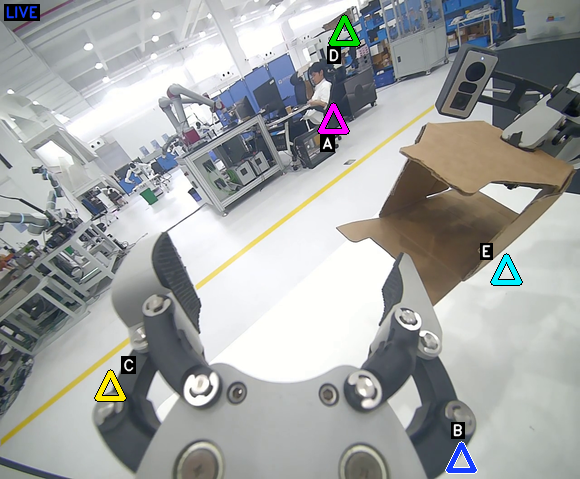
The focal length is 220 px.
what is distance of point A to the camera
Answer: The depth is 3.99 m.
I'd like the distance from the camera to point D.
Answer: Point D sits about 3.76 m away.
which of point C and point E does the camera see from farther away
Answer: I'd go with point C.
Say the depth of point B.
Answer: Roughly 0.23 m from the viewpoint.
